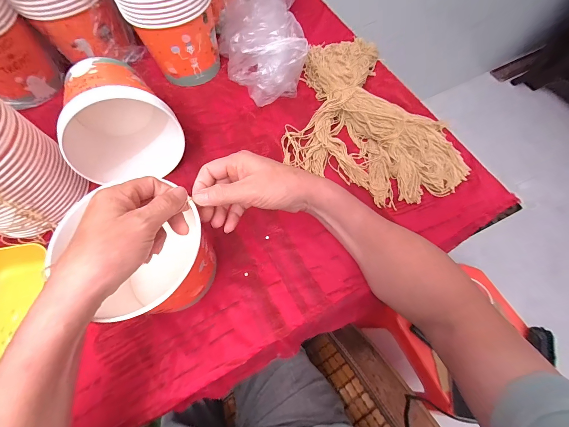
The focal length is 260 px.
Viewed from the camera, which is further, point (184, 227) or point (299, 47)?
point (299, 47)

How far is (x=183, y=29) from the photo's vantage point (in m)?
0.482

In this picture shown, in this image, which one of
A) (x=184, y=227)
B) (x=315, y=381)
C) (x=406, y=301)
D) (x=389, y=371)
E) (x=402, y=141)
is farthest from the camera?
(x=389, y=371)

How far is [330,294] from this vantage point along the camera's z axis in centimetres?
38.7

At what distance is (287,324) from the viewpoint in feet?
1.228

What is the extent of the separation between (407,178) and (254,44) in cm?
36.7

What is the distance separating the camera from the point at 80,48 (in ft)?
1.763

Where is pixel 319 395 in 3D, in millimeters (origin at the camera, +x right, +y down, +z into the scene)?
(67, 354, 515)

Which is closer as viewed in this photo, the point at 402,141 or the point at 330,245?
the point at 330,245

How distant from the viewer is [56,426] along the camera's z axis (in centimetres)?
22.6

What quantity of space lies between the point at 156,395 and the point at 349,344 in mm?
473

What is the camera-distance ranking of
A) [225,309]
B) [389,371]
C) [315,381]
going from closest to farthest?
1. [225,309]
2. [315,381]
3. [389,371]

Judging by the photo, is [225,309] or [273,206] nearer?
[273,206]

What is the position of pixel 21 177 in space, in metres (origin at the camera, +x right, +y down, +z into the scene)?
(-0.373, -0.051, 0.374)

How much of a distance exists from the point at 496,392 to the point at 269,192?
31.6 centimetres

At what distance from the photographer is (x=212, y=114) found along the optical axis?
0.548m

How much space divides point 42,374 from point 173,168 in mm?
334

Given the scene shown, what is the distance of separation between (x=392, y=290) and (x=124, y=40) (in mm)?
743

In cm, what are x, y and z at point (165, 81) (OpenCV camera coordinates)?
(-27.6, -30.4, 61.0)

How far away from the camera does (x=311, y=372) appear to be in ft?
1.810

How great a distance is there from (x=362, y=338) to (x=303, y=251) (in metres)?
0.391

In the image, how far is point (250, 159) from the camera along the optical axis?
0.311m

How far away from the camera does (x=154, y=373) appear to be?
0.351 meters
